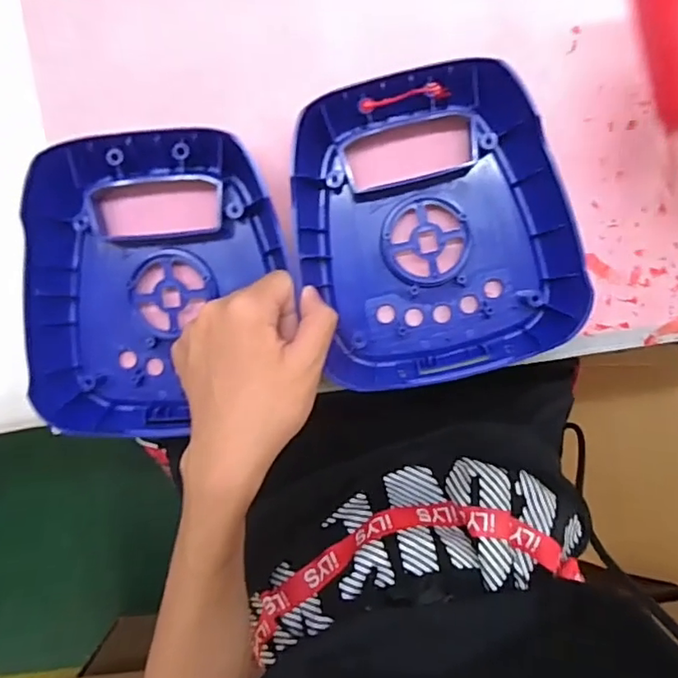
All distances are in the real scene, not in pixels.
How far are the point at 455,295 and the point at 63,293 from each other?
0.250 m

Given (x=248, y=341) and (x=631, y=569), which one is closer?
(x=248, y=341)

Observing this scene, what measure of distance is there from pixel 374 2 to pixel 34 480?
1.285 meters

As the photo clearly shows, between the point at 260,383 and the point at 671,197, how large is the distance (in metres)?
0.285

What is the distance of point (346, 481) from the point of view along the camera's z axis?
0.519 meters

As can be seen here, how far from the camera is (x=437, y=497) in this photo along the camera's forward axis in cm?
49.6

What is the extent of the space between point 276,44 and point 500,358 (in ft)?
0.800

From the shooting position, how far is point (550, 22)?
0.363m

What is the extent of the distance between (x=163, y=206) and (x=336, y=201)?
112 millimetres

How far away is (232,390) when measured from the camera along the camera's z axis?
0.306m

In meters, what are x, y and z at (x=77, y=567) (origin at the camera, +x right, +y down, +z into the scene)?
(-0.627, 0.549, 1.382)

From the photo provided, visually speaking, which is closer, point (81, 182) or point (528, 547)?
point (81, 182)

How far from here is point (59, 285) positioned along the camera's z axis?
36.4cm

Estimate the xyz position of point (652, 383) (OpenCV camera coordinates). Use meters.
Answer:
(0.446, 0.064, 0.810)

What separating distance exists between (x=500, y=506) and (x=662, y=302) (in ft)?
0.643

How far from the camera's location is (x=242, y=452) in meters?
0.306

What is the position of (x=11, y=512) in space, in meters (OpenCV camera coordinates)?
(-0.714, 0.379, 1.261)

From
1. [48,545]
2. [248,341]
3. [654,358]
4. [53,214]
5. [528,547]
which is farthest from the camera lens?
[48,545]

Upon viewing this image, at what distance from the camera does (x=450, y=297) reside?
0.368m

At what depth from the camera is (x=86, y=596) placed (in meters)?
1.398

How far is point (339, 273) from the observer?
0.371m

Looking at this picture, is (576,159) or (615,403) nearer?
(576,159)

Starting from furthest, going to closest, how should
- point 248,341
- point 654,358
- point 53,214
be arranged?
1. point 654,358
2. point 53,214
3. point 248,341
